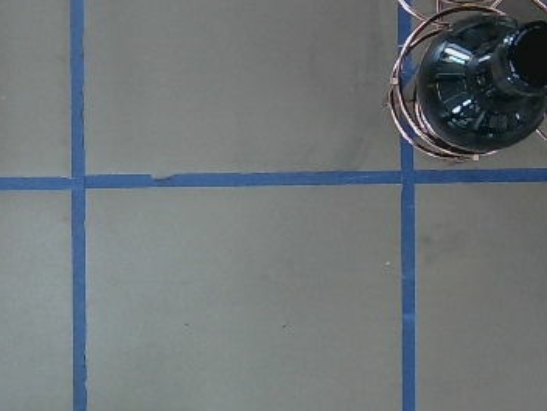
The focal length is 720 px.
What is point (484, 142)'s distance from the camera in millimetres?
362

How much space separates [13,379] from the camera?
561 mm

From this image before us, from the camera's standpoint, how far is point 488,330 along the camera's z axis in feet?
1.714

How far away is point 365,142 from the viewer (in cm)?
52.7

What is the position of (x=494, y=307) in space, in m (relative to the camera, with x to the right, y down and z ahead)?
(0.164, 0.076, 0.521)

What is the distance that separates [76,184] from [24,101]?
0.239 ft

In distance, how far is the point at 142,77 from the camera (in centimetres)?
54.2

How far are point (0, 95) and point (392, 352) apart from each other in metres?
0.348

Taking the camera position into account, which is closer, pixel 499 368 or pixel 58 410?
pixel 499 368

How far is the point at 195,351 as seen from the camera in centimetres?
54.6

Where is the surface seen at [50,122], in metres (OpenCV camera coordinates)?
(-0.165, -0.062, 0.550)

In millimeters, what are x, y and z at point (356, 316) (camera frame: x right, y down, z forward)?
(62, 82, 533)

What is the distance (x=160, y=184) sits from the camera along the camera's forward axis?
1.784 ft

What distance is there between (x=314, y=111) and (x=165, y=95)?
0.111 meters

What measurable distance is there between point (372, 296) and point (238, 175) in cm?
13.4

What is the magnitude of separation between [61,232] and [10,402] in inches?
5.23

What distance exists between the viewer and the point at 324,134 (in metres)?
0.530

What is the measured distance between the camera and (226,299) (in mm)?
542

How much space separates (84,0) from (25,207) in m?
0.160
